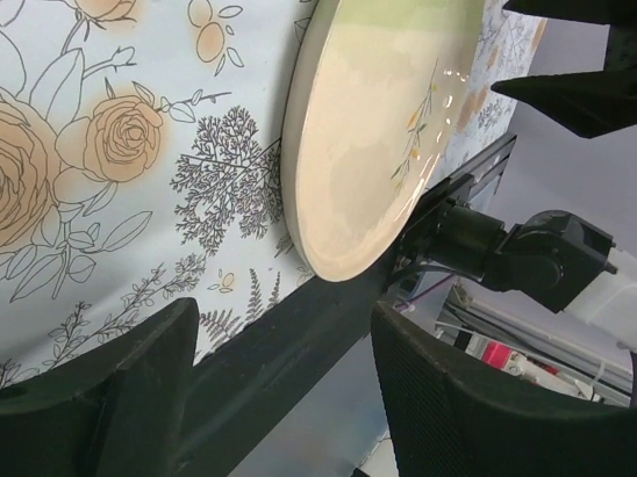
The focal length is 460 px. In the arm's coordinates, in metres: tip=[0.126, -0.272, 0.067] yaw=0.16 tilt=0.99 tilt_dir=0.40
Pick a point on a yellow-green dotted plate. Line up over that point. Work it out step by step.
Yellow-green dotted plate: pixel (391, 40)
Where the gripper would land: (172, 257)
Error right in the picture ≈ 0.150 m
Error up in the picture ≈ 0.050 m
Picture right, in the arm's axes = (cos(yaw), sin(yaw)) = (cos(0.16), sin(0.16)) = (0.987, 0.159)
Picture up, in the arm's axes = (-sin(yaw), cos(yaw)) = (-0.159, 0.987)
Move = error right · picture right + error up · picture up = 0.150 · (0.987, 0.159) + 0.050 · (-0.159, 0.987) = (0.140, 0.073) m
New position = tip + move = (0.126, -0.272) + (0.140, 0.073) = (0.266, -0.199) m
Length of the move = √(0.140² + 0.073²) = 0.158 m
Already lined up (within 0.02 m)? 0.158 ≥ 0.02, so no
